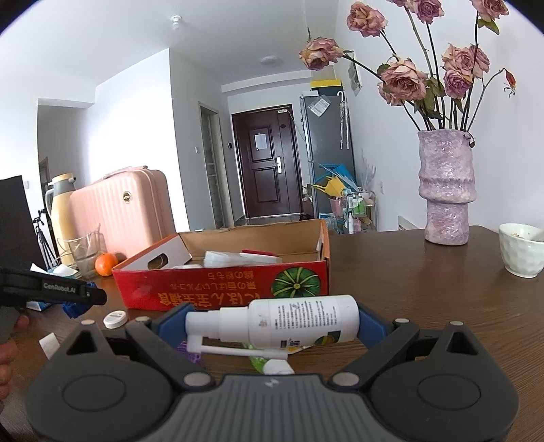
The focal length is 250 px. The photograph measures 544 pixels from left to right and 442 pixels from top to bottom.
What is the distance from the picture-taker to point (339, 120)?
2.667 meters

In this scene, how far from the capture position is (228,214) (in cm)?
414.2

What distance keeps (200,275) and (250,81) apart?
15.361 feet

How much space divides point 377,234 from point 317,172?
2.521 meters

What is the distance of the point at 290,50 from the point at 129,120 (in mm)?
2411

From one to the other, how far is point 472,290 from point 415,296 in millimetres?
96

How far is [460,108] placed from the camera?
1.062ft

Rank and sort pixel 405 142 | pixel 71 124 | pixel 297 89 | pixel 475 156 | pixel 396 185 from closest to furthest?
1. pixel 475 156
2. pixel 405 142
3. pixel 396 185
4. pixel 71 124
5. pixel 297 89

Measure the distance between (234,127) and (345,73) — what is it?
2.789m

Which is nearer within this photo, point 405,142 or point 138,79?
point 405,142

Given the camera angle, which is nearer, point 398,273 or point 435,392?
point 435,392

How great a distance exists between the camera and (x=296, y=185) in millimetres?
4691

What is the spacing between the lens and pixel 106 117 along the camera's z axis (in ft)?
8.406

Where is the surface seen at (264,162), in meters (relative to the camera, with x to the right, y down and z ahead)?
(-0.167, -1.587, 4.647)

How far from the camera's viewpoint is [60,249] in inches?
24.42

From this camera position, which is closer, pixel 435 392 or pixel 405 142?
pixel 435 392

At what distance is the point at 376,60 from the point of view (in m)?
1.168

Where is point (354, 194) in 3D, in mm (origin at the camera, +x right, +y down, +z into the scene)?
(633, -395, 1860)

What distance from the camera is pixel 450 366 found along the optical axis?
0.171ft

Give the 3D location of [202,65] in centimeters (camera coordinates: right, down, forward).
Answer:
(-104.4, -268.6, 297.3)

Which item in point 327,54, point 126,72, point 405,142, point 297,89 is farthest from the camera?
point 297,89

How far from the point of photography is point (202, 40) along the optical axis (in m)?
2.227

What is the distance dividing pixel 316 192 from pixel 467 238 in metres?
2.653
